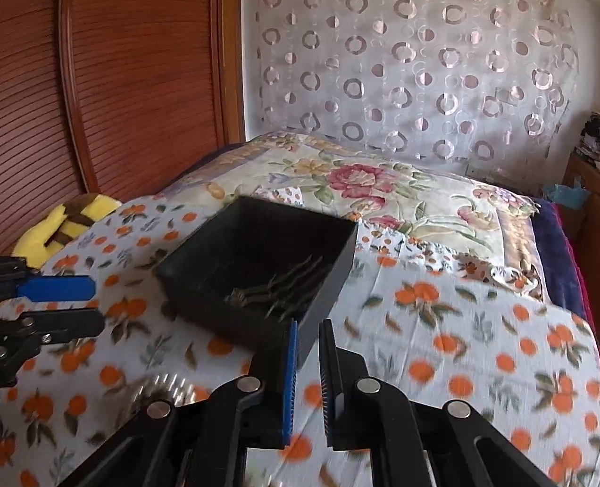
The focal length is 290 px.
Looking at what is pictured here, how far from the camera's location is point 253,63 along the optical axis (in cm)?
195.4

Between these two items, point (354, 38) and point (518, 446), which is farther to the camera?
point (354, 38)

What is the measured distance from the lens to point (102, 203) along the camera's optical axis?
21.79 inches

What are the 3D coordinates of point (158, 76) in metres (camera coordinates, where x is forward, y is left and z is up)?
(0.866, 0.531, 0.633)

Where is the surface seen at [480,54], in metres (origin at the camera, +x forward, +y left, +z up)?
(1.273, -1.114, 1.207)

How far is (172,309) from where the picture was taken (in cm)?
24.7

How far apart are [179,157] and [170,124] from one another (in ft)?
0.496

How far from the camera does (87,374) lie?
0.182 meters

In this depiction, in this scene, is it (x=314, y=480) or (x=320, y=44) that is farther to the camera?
(x=320, y=44)

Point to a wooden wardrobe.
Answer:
[74,80]

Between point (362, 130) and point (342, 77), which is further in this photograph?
point (362, 130)

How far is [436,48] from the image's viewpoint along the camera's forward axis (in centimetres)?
139.5

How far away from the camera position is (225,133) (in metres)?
1.347

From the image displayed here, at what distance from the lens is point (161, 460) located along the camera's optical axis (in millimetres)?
49

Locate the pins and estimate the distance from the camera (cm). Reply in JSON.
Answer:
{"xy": [287, 275], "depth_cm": 25.9}

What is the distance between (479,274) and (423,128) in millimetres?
1461

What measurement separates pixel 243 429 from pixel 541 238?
1.173m

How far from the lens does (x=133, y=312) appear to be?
0.242 m

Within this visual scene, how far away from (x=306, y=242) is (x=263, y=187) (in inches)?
30.42
